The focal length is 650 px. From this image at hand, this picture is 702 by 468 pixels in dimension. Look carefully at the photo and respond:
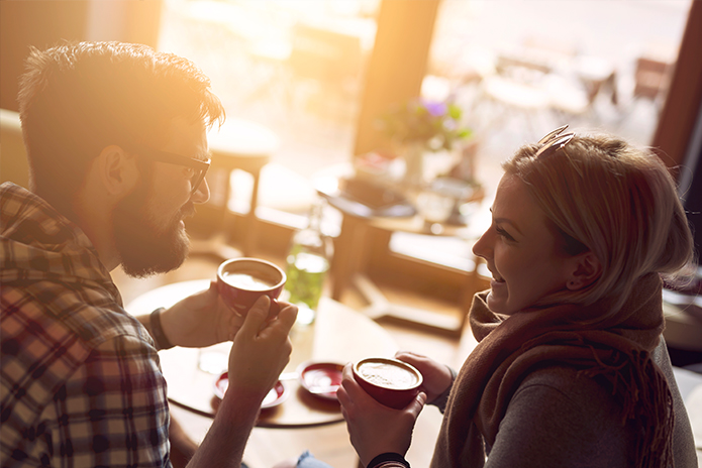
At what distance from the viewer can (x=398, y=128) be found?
2.84 meters

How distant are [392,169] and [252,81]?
103 cm

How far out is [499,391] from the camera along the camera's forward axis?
97 cm

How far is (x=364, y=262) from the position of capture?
357 centimetres

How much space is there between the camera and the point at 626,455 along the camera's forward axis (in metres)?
0.91

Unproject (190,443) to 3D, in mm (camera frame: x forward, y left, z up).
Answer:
(1367, 336, -439)

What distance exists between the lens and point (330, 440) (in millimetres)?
2297

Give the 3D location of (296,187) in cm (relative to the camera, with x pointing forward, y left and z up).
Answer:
(374, 31, 27)

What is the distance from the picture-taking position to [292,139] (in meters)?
3.59

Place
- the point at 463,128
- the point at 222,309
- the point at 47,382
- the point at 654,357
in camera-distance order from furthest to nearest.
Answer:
the point at 463,128 → the point at 222,309 → the point at 654,357 → the point at 47,382

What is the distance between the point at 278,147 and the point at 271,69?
0.42 m

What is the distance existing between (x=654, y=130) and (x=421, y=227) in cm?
138

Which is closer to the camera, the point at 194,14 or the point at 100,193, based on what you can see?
the point at 100,193

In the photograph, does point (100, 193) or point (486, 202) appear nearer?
point (100, 193)

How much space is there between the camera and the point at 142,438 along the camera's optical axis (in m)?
0.91

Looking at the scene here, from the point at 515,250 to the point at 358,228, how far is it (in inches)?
83.1

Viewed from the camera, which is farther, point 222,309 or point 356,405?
point 222,309

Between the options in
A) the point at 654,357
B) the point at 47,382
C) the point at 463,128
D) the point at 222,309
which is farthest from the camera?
the point at 463,128

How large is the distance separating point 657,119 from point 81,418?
3.07 m

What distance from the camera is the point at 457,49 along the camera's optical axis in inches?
130

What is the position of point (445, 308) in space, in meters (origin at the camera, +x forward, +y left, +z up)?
(3.46, -0.50, -0.39)

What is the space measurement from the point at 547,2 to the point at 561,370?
267cm

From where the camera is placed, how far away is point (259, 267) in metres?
1.29
